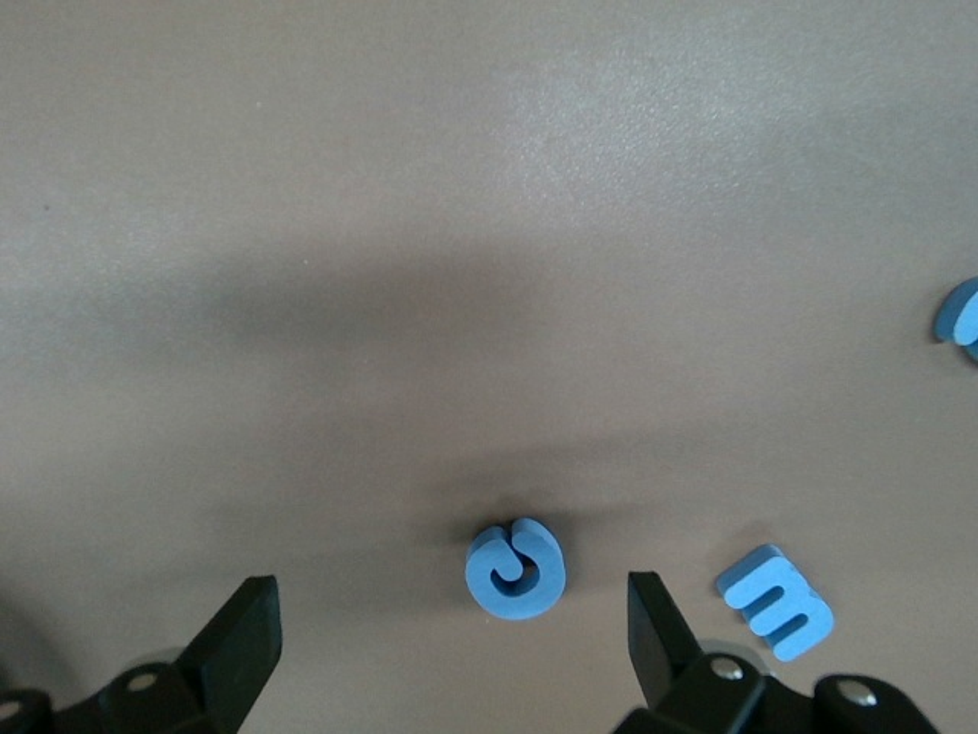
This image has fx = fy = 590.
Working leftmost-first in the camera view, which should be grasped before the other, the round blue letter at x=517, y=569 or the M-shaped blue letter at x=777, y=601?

the round blue letter

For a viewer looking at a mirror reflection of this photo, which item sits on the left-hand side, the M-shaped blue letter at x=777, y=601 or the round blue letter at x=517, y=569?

the M-shaped blue letter

